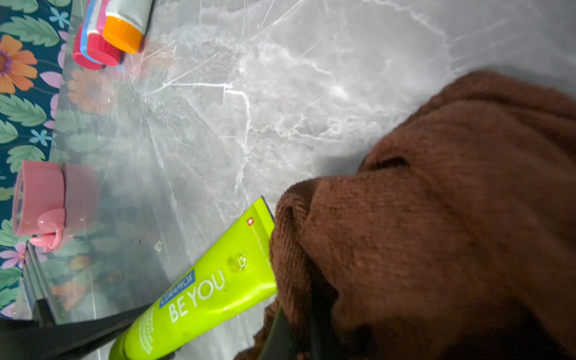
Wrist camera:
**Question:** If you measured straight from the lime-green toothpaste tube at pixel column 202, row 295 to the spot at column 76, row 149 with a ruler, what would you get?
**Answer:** ~37.0 centimetres

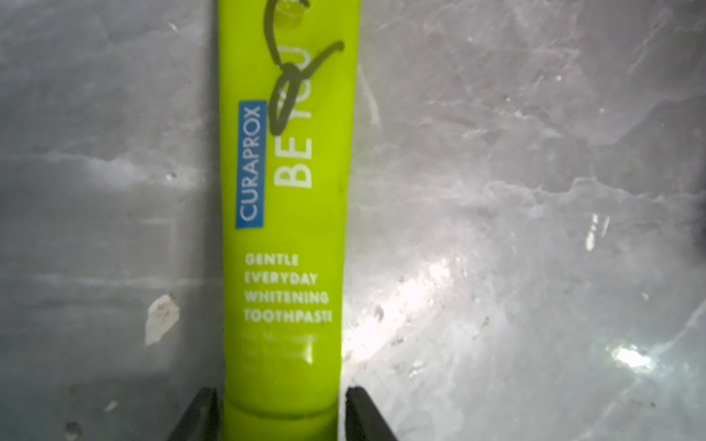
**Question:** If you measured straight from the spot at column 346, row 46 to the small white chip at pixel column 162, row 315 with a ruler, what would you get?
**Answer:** ~8.8 centimetres

